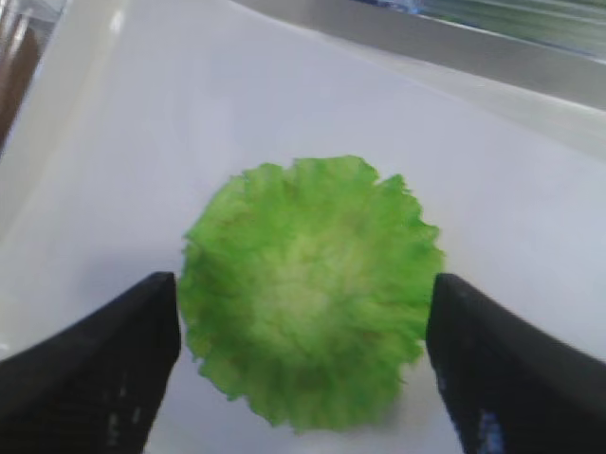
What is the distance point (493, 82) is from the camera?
8.14 inches

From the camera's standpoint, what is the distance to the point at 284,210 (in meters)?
0.203

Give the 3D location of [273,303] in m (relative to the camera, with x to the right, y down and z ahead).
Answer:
(-0.012, 0.033, 0.198)

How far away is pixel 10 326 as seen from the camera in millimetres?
267

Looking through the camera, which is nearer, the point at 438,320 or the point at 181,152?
the point at 438,320

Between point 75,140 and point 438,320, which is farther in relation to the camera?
point 75,140

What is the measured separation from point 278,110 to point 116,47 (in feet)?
0.352

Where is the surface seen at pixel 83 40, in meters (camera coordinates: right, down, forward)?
(-0.121, -0.104, 0.256)

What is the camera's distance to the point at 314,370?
19.4 centimetres

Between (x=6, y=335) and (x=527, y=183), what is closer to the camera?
(x=527, y=183)

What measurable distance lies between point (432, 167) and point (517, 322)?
12.9cm

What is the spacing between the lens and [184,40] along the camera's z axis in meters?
0.251

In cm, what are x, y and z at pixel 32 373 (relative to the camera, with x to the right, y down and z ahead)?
(-4.0, 2.2, 7.1)

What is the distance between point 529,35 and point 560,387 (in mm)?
159

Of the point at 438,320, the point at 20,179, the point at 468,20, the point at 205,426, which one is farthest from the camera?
the point at 20,179

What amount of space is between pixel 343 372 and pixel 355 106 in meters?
0.123

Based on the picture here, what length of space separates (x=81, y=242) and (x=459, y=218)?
0.657 ft

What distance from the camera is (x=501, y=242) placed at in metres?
0.202

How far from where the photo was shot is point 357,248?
19.7 centimetres

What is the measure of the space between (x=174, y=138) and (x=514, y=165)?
16.9cm

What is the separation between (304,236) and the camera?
0.658 feet

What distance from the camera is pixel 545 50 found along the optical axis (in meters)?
0.181

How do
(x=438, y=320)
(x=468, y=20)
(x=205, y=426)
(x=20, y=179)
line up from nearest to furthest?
(x=438, y=320) → (x=468, y=20) → (x=205, y=426) → (x=20, y=179)
